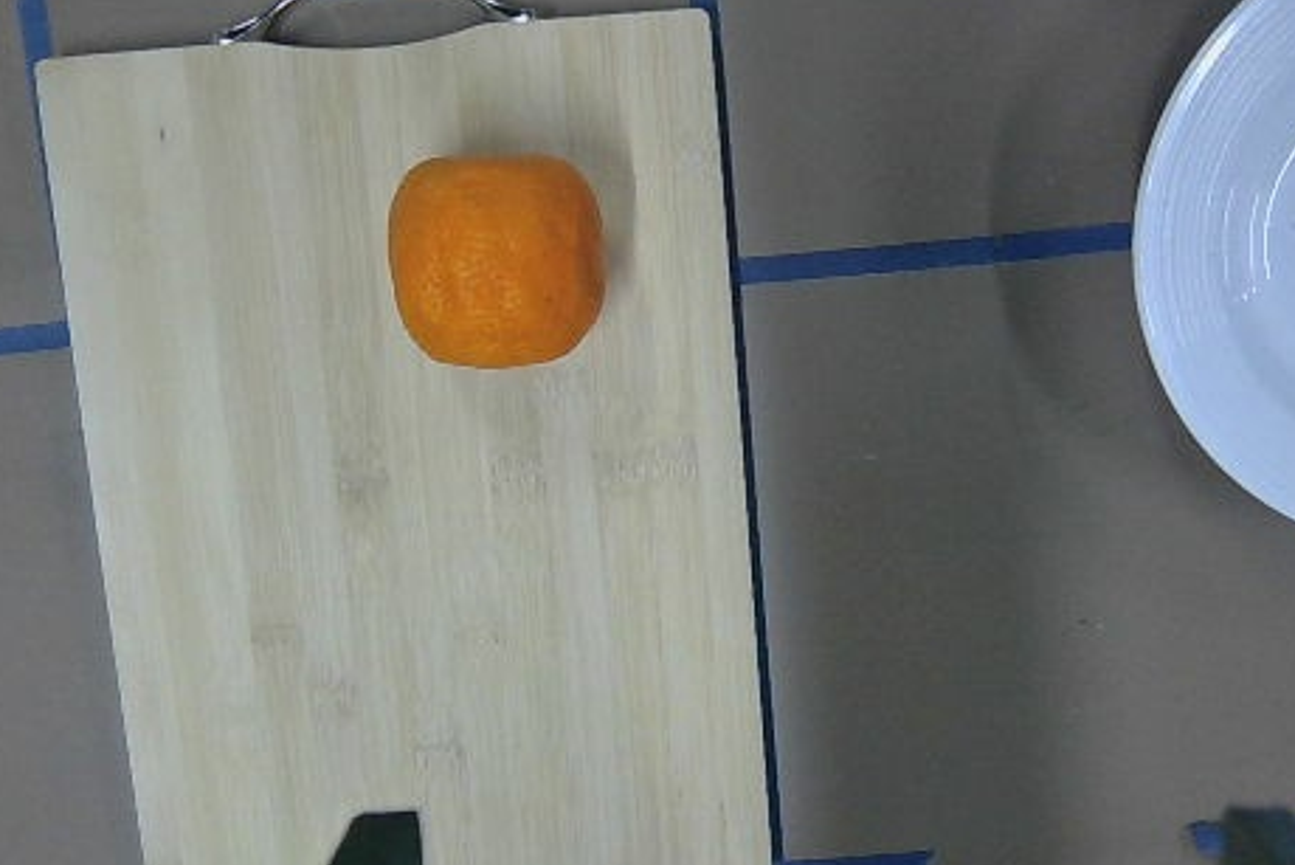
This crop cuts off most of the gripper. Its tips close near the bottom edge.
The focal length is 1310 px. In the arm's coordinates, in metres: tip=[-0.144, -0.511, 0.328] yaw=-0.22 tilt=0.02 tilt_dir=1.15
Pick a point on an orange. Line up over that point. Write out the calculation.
Orange: at (496, 257)
Spot straight below the gripper: (745, 449)
Error right in the picture ~ -0.077 m
Error up in the picture ~ 0.072 m
Picture right, in the arm's axes = (cos(yaw), sin(yaw)) = (cos(-0.22), sin(-0.22)) = (0.976, -0.218)
Picture up, in the arm's axes = (-sin(yaw), cos(yaw)) = (0.218, 0.976)
Move = error right * picture right + error up * picture up = -0.077 * (0.976, -0.218) + 0.072 * (0.218, 0.976) = (-0.059, 0.087) m
Goal = tip + move = (-0.144, -0.511) + (-0.059, 0.087) = (-0.203, -0.424) m
Length of the move = sqrt((-0.059)**2 + 0.087**2) = 0.105 m
Lined up before the move (within 0.02 m)? 0.105 >= 0.02, so no
